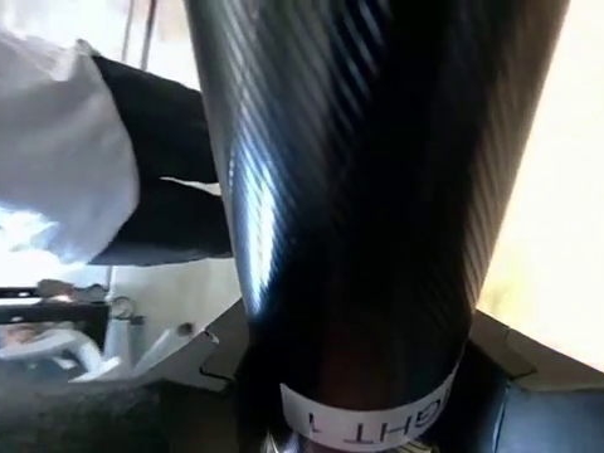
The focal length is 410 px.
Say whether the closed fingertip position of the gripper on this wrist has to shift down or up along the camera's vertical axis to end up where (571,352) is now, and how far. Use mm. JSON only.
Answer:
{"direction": "down", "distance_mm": 69}

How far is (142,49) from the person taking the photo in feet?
7.826

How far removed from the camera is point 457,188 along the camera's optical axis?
0.051 m

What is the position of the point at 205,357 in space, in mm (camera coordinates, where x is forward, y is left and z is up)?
(63, 15, -20)

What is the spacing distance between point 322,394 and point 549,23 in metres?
0.059

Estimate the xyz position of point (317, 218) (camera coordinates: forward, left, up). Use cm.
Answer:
(5.3, -0.2, 0.1)

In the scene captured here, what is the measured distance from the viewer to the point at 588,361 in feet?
0.886

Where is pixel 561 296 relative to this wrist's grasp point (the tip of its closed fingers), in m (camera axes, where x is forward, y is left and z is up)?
(0.176, -0.173, -0.031)

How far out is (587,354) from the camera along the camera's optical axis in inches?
10.67

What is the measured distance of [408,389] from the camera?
0.210ft

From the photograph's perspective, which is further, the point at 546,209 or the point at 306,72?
the point at 546,209

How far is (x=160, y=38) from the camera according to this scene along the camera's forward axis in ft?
7.493

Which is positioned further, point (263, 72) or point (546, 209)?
point (546, 209)

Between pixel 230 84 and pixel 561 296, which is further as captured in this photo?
pixel 561 296

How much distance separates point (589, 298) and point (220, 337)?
0.295 metres

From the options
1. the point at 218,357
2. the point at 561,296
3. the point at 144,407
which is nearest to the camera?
the point at 144,407

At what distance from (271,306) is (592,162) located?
31.0 cm

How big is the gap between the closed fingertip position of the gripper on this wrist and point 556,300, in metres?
0.248

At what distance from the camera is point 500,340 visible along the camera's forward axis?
69mm

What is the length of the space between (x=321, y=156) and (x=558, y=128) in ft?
1.053

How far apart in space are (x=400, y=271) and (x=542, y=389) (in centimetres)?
2.4

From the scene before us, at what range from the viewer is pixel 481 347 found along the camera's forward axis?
6.6 cm

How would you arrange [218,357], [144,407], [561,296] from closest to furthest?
[144,407], [218,357], [561,296]

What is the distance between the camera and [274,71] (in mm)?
46

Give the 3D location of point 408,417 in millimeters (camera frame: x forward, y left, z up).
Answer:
(67, -18, -32)

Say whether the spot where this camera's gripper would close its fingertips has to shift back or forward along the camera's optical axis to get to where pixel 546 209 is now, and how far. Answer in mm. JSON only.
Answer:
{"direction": "forward", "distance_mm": 189}

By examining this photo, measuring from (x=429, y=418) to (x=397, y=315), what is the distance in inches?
0.99
